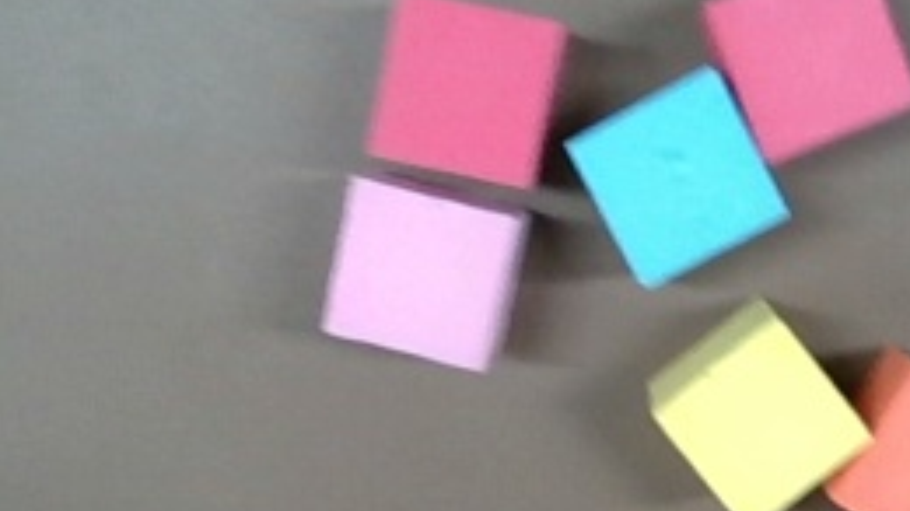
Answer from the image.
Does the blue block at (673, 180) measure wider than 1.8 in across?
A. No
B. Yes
B
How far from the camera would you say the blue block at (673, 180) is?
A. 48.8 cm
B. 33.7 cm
A
